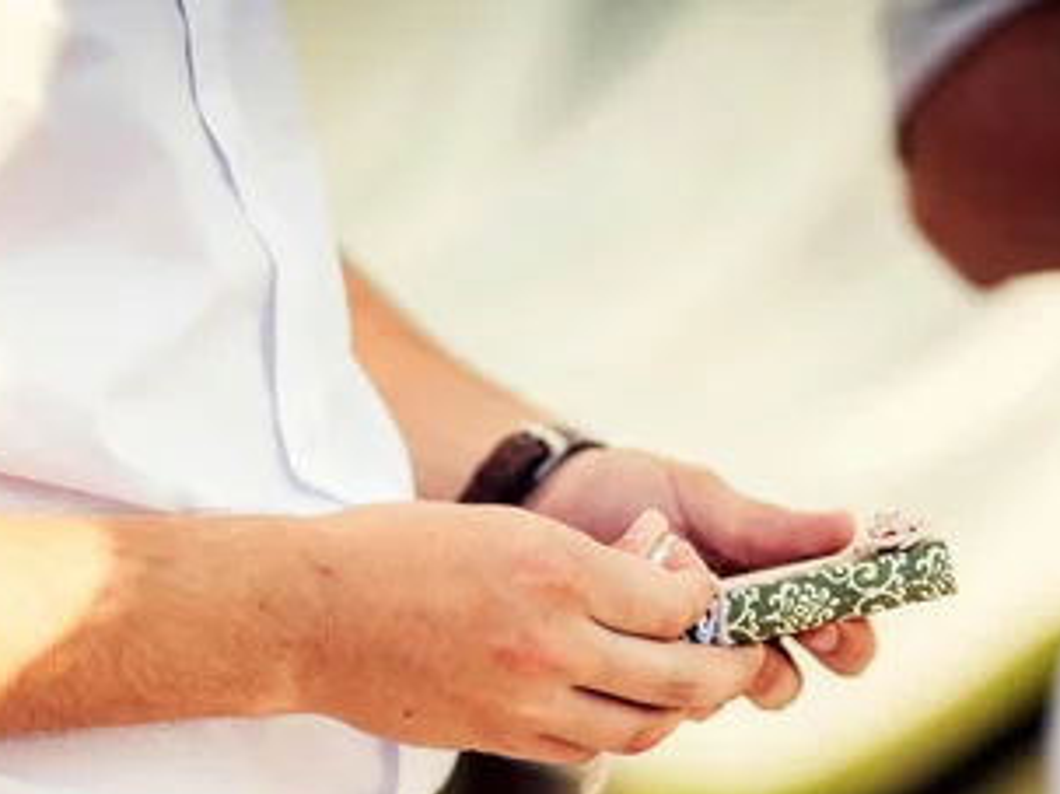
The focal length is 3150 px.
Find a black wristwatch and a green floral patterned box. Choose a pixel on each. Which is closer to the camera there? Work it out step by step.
Black wristwatch: pixel (523, 463), depth ≈ 106.7 cm
Green floral patterned box: pixel (830, 585), depth ≈ 95.5 cm
Depths: 95.5 < 106.7
Closer: green floral patterned box
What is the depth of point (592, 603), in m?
0.906
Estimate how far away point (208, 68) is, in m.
0.939
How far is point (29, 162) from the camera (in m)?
0.907
